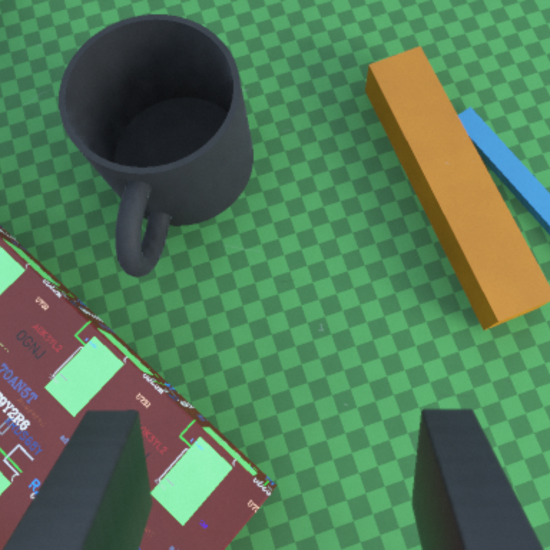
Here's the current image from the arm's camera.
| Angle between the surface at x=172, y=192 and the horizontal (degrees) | 89 |
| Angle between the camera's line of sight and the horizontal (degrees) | 74 |
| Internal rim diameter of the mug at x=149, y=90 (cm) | 6.8 |
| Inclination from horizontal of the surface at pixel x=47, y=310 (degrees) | 0 |
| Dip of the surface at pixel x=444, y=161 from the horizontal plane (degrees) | 0 |
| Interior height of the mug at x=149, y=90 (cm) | 5.7 |
